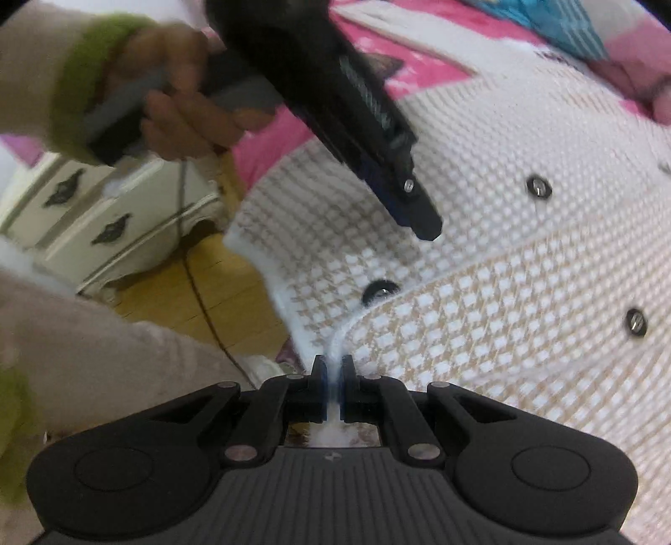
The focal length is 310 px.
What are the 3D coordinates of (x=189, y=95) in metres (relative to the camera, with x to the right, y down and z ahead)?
(-0.069, -0.094, 0.118)

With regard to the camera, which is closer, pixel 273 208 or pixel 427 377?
pixel 427 377

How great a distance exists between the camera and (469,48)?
0.319 meters

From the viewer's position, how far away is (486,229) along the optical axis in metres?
0.220

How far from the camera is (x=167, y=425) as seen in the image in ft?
0.203

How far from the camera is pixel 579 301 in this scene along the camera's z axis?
0.186 m

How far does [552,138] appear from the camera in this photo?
9.58 inches

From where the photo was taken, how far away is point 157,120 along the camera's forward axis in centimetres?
12.2

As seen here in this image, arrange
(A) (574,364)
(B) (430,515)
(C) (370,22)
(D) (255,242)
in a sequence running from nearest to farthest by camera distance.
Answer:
(B) (430,515)
(A) (574,364)
(D) (255,242)
(C) (370,22)

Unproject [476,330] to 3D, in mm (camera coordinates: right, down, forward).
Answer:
(95, 26, 193)

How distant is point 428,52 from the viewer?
13.33 inches

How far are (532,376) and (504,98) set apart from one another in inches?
11.71

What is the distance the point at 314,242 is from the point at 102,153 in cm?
17.0

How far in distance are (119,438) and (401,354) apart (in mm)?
168

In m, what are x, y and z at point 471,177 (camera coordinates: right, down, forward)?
(0.118, -0.097, 0.237)

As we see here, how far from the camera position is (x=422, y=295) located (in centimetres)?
19.7

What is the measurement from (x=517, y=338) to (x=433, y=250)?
89 millimetres

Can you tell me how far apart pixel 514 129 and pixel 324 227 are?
22.2 centimetres

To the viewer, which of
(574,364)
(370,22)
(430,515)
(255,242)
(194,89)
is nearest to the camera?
(430,515)

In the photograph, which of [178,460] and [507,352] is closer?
[178,460]

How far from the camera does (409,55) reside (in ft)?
1.126

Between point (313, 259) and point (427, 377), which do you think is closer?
point (427, 377)

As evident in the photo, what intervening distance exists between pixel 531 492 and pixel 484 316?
0.169 meters
